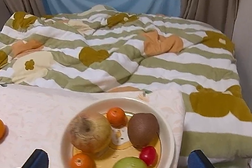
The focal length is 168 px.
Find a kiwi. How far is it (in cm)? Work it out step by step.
Pixel: (142, 128)
Endpoints: (128, 138), (157, 120)
Size in the image = sqrt((157 - 128)^2 + (138 - 120)^2) = 34 px
Physical size ≈ 5.8 cm
Depth = focal length * physical size / size in the image = 168 * 5.8 / 34 = 28.7 cm
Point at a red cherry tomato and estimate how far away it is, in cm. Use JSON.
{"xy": [148, 155], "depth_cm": 25.7}
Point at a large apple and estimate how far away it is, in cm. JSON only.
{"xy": [89, 133], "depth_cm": 25.8}
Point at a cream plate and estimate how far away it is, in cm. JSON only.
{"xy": [167, 133], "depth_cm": 27.6}
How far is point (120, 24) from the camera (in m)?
1.001
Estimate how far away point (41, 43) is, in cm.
92.9
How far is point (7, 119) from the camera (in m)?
0.379
